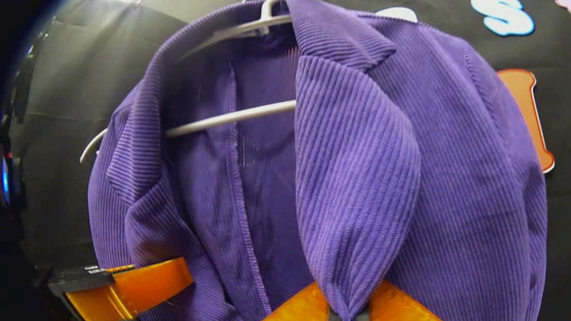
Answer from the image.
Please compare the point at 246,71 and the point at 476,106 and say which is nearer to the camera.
point at 476,106
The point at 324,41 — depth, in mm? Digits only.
122
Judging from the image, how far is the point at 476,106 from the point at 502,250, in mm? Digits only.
112
